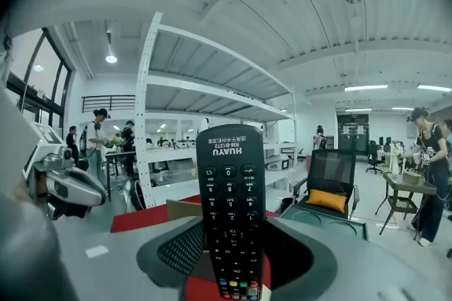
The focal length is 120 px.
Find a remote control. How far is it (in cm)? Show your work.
Pixel: (231, 205)
Edge pixels: (202, 215), (264, 211)
Size in the image = sqrt((264 - 202)^2 + (215 - 211)^2) = 62 px
Physical size: about 4.9 cm
Depth = focal length * physical size / size in the image = 120 * 4.9 / 62 = 9.5 cm
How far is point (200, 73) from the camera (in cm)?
112.2
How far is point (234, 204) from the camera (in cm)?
8.7
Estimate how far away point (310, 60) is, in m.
1.689
